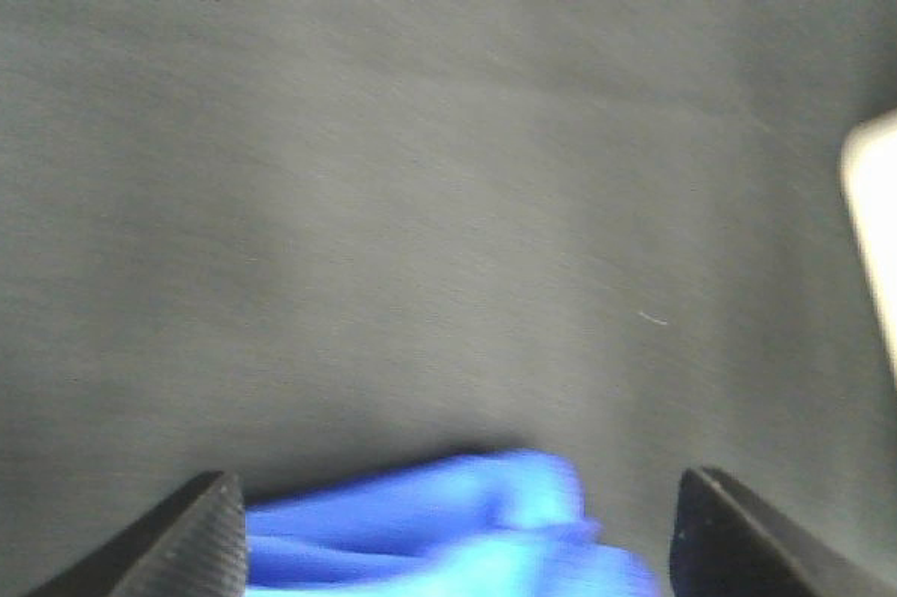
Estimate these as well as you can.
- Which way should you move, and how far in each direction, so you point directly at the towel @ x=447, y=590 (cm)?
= 0.2 left and 11.7 down
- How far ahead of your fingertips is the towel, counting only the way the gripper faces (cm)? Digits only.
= 12.2
